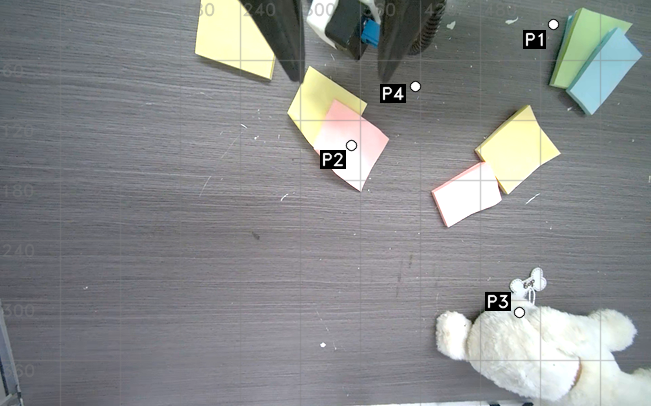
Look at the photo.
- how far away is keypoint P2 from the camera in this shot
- It's roughly 26.5 cm from the lens.
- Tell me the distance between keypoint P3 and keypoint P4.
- Somewhere around 29.4 cm.
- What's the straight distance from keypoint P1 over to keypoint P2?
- About 28.4 cm apart.
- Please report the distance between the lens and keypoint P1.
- About 27.6 cm from the camera.
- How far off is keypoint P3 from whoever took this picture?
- About 28.8 cm.
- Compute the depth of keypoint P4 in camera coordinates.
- The depth is 27.5 cm.
